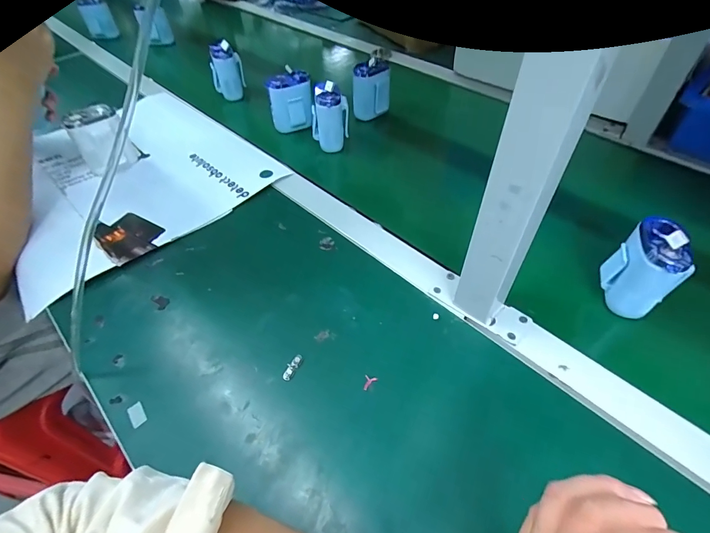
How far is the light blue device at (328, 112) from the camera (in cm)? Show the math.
Opposite edges: (330, 80), (330, 153)
Real span: about 10.9 cm
Apparent span = 153 - 80 = 73 px
Focal length: about 380 px
Distance = focal length * real span / apparent span = 380 * 10.9 / 73 = 56.7 cm
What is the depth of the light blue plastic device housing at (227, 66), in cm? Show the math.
Opposite edges: (220, 39), (233, 101)
Real span: about 11.5 cm
Apparent span = sqrt((233 - 220)^2 + (101 - 39)^2) = 63 px
Distance = focal length * real span / apparent span = 380 * 11.5 / 63 = 69.4 cm
